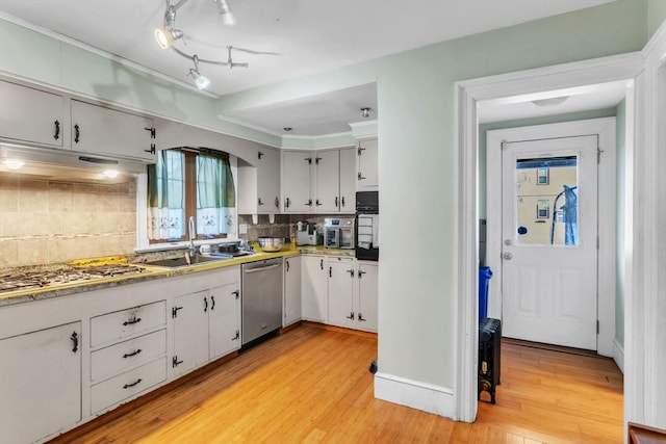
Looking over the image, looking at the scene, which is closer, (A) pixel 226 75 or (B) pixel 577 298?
(A) pixel 226 75

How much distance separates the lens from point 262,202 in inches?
161

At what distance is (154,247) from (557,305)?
397 cm

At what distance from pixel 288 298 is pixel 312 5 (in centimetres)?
297

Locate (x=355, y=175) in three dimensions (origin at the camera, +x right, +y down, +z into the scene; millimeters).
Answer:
(270, -565, 4090)

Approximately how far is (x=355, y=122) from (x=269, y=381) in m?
2.71

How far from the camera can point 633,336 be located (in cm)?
183

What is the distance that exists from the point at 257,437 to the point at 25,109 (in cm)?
244

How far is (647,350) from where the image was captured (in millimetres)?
1762

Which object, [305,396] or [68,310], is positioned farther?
[305,396]

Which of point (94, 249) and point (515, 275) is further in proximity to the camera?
point (515, 275)

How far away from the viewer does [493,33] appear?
212 cm

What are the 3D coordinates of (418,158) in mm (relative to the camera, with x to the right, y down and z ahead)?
(596, -441, 2354)

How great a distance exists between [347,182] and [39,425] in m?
3.41

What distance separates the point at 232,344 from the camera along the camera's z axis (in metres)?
3.16

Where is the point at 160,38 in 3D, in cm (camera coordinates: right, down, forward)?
(-84, -90, 166)

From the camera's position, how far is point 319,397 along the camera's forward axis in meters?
2.54

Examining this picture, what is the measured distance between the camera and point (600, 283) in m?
3.25

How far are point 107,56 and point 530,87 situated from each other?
9.32ft

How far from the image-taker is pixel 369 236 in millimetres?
3682

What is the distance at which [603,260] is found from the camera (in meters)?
3.23

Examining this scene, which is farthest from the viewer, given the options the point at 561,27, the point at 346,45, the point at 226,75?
the point at 226,75

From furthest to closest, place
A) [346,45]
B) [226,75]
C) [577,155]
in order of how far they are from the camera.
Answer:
[577,155], [226,75], [346,45]
